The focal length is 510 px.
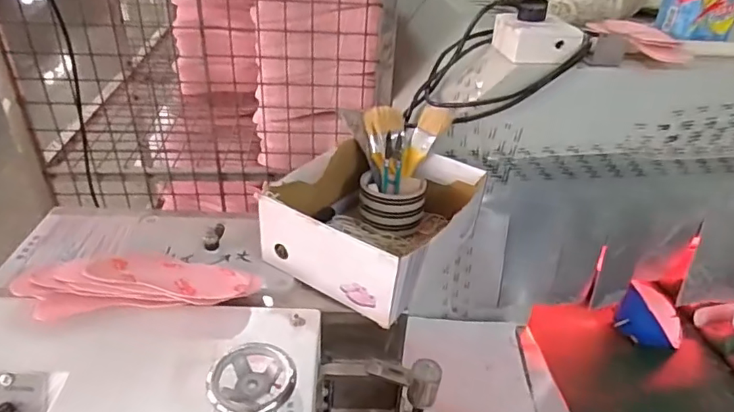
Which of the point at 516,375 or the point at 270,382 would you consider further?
the point at 516,375

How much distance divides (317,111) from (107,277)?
1.460 feet

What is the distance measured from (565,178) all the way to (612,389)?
14.41 inches

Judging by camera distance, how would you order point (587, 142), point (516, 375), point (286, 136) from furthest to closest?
point (286, 136) > point (516, 375) > point (587, 142)

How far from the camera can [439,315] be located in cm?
86.9

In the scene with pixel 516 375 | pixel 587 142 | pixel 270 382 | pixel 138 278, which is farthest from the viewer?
pixel 516 375

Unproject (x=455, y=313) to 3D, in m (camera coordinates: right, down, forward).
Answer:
(0.148, 0.179, 0.860)

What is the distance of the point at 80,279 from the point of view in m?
0.507

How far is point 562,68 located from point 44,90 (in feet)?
2.512

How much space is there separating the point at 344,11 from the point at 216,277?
45.5 centimetres

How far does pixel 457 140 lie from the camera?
2.259ft

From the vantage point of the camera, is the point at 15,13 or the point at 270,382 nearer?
the point at 270,382

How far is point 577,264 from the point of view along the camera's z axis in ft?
2.720

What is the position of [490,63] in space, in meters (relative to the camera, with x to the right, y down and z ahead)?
(0.167, -0.193, 0.694)

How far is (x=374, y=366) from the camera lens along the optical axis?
0.536 meters

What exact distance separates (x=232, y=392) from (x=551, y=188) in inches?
21.18

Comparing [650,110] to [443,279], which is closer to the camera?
[650,110]

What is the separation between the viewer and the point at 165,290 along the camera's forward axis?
0.498 m

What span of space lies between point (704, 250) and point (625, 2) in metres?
0.422

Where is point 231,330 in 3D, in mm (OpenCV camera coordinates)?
(-128, 118, 486)

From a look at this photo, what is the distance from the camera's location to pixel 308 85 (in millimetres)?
823

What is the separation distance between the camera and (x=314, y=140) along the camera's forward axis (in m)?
0.872

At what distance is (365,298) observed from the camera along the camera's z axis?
1.700 feet
